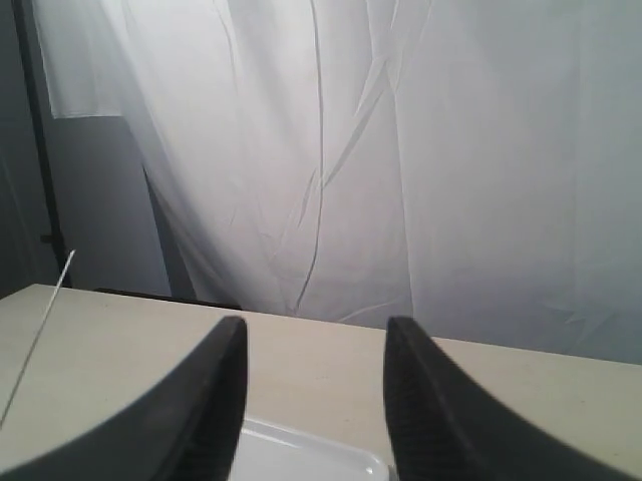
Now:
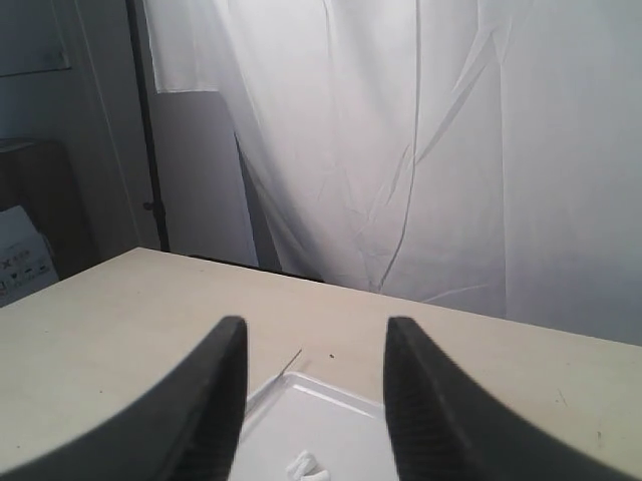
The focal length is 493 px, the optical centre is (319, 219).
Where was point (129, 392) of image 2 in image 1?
[23, 444]
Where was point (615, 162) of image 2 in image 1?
[499, 182]
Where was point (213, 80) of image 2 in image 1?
[115, 106]
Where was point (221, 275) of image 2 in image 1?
[128, 309]
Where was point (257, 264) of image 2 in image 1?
[170, 294]
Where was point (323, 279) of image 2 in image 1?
[240, 305]
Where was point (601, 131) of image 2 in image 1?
[485, 154]
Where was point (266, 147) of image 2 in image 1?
[174, 174]
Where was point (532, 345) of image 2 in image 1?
hidden
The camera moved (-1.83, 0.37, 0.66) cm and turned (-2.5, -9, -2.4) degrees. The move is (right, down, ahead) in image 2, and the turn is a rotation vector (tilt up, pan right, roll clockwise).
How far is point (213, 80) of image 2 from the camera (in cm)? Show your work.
In image 1: (115, 106)
Lens distortion: small
With the camera's turn undone = (115, 106) rotated by (2.5, 9, 2.4) degrees = (204, 83)
Disparity in x = 204 − 213 = -9 px, too small to triangulate
Depth ≈ 108.2 cm
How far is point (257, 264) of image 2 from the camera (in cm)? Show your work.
In image 1: (170, 294)
Lens distortion: small
With the camera's turn undone = (170, 294) rotated by (2.5, 9, 2.4) degrees = (249, 265)
Disparity in x = 249 − 257 = -8 px, too small to triangulate
Depth ≈ 135.9 cm
